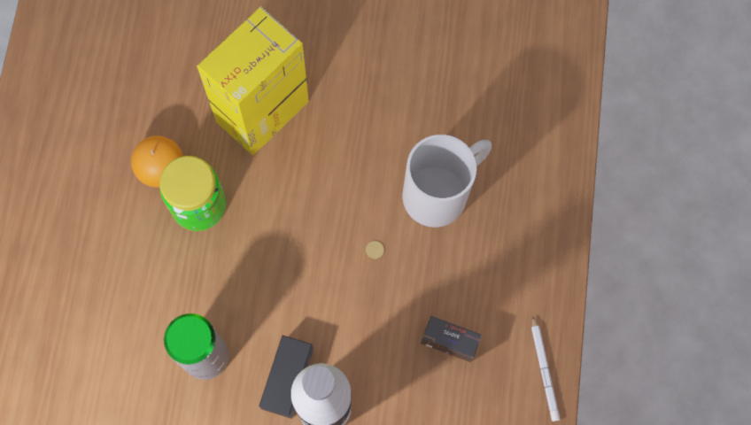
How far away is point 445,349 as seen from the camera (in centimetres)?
123.0

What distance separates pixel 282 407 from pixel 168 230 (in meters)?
0.26

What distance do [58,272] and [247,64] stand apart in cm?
34.2

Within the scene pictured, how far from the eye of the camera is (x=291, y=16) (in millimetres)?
1363

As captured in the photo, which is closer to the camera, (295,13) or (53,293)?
(53,293)

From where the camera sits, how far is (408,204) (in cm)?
126.5

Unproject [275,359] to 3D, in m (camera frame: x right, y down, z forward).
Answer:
(-0.110, 0.162, 1.207)

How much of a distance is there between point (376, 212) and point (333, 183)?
6.3 cm

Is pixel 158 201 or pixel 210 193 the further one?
pixel 158 201

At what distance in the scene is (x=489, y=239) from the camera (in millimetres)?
1290

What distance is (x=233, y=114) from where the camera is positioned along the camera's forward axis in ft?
3.97

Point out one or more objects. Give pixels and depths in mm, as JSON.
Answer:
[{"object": "box", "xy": [451, 339], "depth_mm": 1217}, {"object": "block", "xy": [284, 375], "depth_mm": 1202}]

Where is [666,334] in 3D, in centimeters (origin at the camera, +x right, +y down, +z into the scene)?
(50.8, 21.3, 191.4)

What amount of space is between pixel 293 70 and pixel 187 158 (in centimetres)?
15.2

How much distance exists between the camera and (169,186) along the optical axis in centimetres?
119.8

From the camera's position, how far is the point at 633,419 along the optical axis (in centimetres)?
187.3

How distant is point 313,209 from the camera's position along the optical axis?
129.6 cm

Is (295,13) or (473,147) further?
(295,13)
